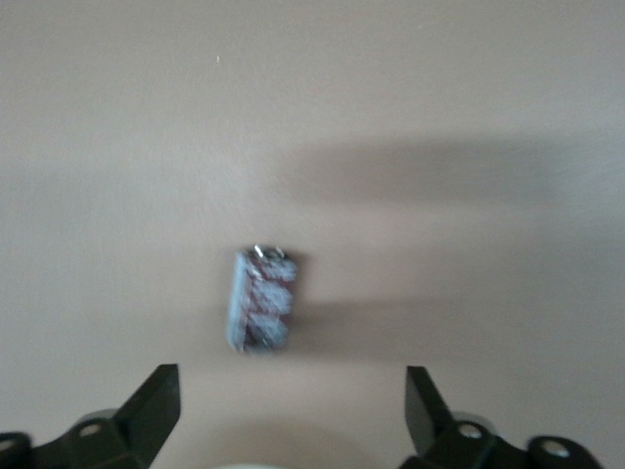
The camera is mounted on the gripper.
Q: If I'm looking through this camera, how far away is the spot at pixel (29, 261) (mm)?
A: 221mm
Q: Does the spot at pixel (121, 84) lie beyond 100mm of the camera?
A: Yes
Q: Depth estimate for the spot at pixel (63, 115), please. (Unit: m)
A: 0.208m
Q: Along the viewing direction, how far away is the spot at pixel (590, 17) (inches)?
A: 7.1in
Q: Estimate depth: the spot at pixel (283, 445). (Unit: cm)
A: 22.3cm
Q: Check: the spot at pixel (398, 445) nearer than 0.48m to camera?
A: Yes
